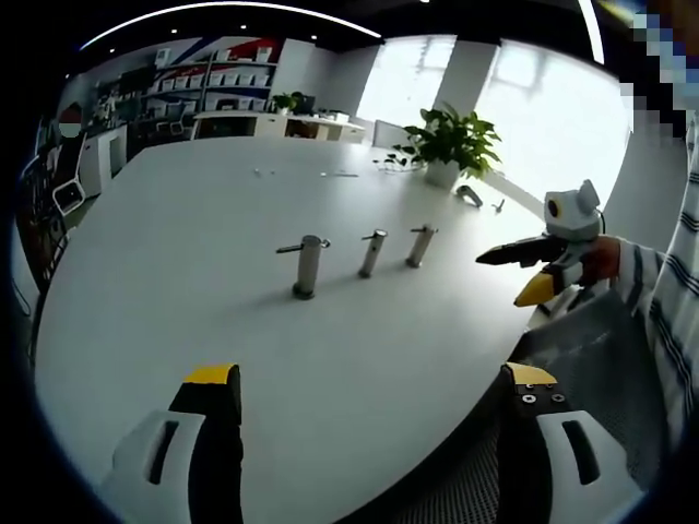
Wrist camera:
The actual distance between the spot at pixel <237, 102> and the potted plant at <450, 143> is close to 490cm.
Between the spot at pixel <513, 122> and the potted plant at <450, 143>, the lens is nearest to the potted plant at <450, 143>.
Of the spot at pixel <364, 104> and the spot at pixel <386, 142>, the one sitting further away is the spot at pixel <364, 104>.
From the viewpoint of this photo, the spot at pixel <286, 271> is 26cm away.
The spot at pixel <464, 193> appears at a camera distance of 85cm.
The camera depth at the spot at pixel <428, 99> is 255cm.
